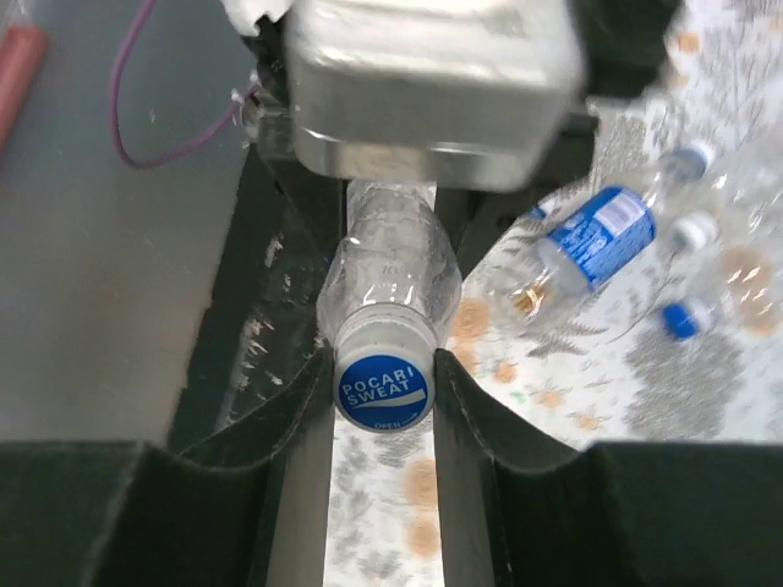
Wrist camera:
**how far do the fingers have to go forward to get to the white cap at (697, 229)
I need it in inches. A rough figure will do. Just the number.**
8

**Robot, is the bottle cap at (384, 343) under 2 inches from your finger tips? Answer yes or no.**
yes

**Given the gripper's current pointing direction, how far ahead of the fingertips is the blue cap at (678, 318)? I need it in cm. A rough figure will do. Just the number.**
15

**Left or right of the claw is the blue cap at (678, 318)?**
right

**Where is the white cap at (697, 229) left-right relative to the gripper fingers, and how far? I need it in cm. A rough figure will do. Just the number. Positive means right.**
24

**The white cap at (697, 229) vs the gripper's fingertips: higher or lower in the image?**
higher

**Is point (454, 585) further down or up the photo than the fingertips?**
down

